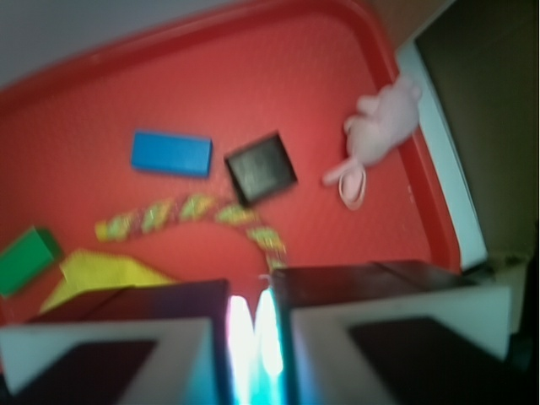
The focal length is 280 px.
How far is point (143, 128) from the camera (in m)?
0.225
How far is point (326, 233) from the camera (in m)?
0.235
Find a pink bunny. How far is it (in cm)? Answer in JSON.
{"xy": [385, 121], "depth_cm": 20.9}
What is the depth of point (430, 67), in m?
0.242
